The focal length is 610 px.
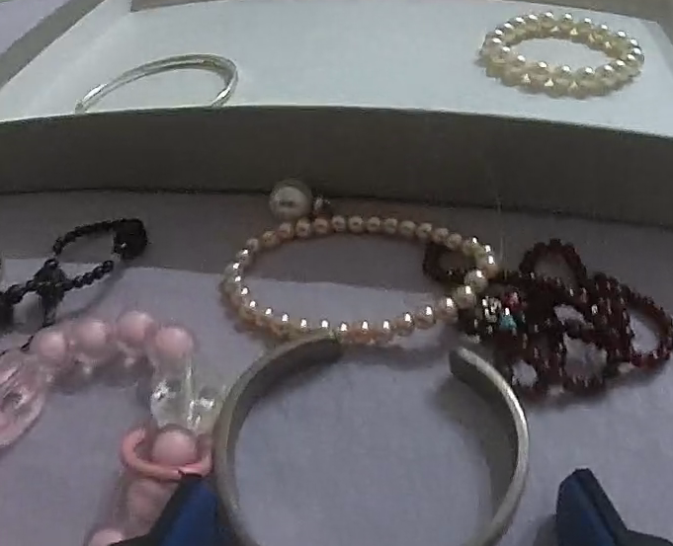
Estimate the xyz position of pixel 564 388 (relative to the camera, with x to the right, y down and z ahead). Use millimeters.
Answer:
(53, 26, 133)

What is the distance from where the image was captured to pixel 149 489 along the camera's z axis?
0.120 meters

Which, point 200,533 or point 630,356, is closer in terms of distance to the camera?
point 200,533

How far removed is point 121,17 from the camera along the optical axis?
335 mm

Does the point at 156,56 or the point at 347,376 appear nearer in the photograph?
the point at 347,376

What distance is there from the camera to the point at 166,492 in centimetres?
12.0

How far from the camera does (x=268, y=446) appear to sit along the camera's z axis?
0.132 m

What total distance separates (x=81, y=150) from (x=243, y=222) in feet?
0.212

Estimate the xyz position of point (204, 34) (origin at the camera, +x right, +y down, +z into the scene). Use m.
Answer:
(-0.071, -0.126, 0.297)

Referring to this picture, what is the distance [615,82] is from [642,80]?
21mm

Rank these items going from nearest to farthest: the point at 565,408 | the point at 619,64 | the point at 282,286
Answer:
1. the point at 565,408
2. the point at 282,286
3. the point at 619,64

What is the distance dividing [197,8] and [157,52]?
0.189 ft

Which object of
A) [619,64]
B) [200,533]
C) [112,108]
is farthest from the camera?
[112,108]

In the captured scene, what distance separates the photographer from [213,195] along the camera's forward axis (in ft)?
0.649

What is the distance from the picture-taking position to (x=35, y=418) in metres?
0.144

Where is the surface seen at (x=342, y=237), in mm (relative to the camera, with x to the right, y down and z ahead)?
(2, -10, 177)

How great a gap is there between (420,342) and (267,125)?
0.075 m

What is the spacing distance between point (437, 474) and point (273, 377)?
0.046 m

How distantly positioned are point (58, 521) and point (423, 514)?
0.276ft

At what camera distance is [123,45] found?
11.96 inches

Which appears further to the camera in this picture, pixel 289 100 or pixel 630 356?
pixel 289 100

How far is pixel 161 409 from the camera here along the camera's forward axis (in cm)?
14.2

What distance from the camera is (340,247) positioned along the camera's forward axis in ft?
0.572
